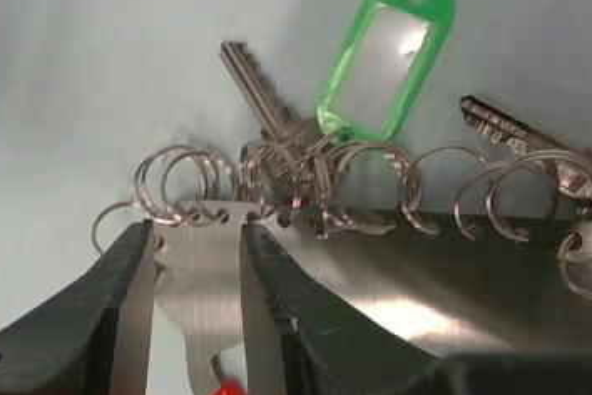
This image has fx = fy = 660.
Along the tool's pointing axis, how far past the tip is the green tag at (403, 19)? 2.0 inches forward.
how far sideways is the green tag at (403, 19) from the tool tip 2.1 inches right or so.
